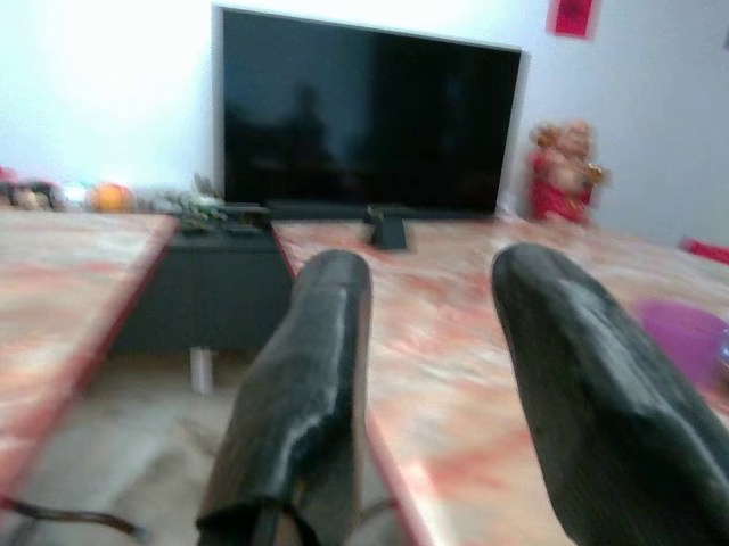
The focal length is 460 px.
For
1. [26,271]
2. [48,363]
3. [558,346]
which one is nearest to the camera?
[558,346]

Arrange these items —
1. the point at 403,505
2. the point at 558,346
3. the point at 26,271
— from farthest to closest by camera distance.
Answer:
the point at 26,271 → the point at 403,505 → the point at 558,346

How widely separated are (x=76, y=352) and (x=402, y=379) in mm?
311

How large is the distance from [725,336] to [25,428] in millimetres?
572

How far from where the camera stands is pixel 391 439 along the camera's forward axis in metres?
0.35

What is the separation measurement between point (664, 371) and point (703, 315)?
0.47 metres

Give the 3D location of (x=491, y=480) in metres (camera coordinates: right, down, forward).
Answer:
(0.087, 0.145, 0.317)

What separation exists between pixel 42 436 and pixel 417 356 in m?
0.32

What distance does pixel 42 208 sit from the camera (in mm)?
1433

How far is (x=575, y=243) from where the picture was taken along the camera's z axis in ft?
3.24

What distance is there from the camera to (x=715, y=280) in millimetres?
841

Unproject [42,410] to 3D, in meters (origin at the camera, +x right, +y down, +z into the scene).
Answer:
(-0.250, 0.108, 0.356)

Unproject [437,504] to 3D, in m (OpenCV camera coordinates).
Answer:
(0.047, 0.150, 0.295)

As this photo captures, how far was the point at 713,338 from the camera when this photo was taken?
40.0cm

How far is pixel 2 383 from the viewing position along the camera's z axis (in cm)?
38.3

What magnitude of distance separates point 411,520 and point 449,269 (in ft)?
1.67

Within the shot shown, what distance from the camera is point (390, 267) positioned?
0.75 m

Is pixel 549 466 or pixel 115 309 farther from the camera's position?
pixel 115 309

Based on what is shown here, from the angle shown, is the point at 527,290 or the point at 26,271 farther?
the point at 26,271

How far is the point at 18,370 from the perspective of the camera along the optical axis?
40.2cm

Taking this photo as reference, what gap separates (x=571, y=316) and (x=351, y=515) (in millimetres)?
51

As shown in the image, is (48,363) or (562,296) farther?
(48,363)

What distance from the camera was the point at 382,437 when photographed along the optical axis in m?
0.35
